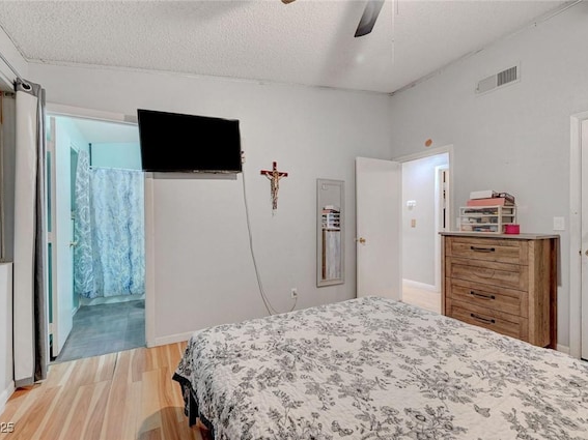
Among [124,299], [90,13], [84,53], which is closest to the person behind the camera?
[90,13]

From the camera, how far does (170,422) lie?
1.78 metres

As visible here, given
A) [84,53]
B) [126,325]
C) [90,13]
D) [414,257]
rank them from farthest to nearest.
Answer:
[414,257], [126,325], [84,53], [90,13]

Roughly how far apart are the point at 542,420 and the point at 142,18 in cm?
307

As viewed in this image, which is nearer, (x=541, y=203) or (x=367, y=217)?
(x=541, y=203)

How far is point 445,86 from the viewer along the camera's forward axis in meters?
3.34

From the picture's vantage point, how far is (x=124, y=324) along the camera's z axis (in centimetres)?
343

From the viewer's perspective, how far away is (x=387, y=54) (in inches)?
114

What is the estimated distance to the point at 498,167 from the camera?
9.54ft

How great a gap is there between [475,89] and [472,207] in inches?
48.2

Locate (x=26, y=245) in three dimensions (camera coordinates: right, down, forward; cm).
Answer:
(-191, 18, 211)

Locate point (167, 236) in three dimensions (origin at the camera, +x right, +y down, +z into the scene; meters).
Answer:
(-1.23, 0.16, 2.91)

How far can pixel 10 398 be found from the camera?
2.01 metres

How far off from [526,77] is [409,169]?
8.88ft

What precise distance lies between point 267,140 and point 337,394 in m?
2.76

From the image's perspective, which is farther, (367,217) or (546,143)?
(367,217)

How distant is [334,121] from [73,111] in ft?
8.78

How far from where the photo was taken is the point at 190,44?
8.35 ft

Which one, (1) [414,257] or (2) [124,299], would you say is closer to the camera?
(2) [124,299]

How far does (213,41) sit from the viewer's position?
2.54m

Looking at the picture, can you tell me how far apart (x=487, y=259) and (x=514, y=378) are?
1681mm

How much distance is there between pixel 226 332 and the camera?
1.59 metres

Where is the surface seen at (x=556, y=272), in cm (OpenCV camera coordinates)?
(212, 43, 250)
